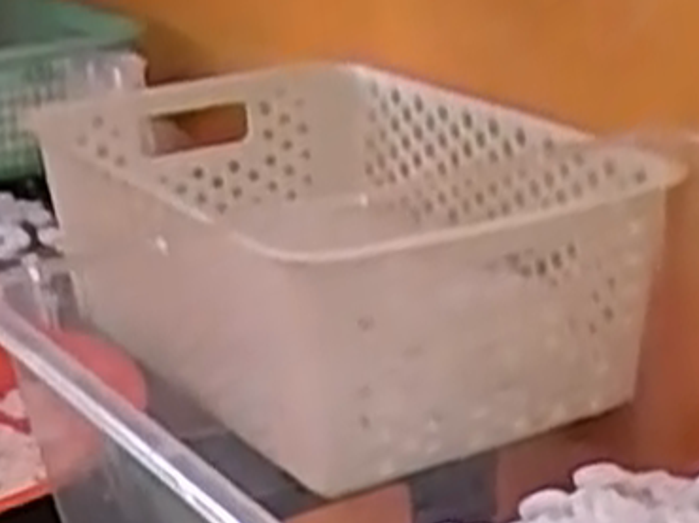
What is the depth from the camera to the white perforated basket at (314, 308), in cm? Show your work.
Opposite edges: (42, 165), (684, 169)
True span across the line of sight ≈ 32.6 cm
Span in pixels = √((684 - 42)² + (169 - 165)²) = 642 px
Focal length ≈ 1510 px
Depth = focal length × true span / span in pixels = 1510 × 32.6 / 642 = 76.7 cm
